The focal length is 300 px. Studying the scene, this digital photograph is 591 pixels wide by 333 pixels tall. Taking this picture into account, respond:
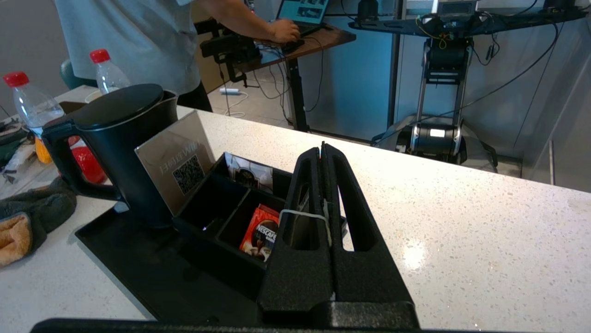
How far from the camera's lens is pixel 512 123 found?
1356 millimetres

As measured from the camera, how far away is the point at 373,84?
1.57 m

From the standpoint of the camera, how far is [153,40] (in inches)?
37.15

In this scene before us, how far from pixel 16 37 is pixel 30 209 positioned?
5.603 ft

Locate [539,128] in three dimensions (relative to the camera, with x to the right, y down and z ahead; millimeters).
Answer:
(1050, -178, 1275)

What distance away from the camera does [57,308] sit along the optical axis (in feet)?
1.28

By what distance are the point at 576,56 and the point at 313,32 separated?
0.95 m

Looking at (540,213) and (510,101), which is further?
(510,101)

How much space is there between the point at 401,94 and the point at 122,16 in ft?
4.10

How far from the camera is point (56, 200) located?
524mm

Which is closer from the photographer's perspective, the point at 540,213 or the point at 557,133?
the point at 540,213

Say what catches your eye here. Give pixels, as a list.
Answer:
- white string [299,213]

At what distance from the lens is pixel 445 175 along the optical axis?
0.47 metres

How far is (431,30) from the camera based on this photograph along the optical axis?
1.02m

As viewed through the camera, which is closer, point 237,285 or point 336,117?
point 237,285

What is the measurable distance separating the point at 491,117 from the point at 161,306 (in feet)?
5.04

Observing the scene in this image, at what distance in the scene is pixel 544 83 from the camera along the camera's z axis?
3.903 feet

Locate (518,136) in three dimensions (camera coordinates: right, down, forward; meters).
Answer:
(1.035, -0.153, 1.377)
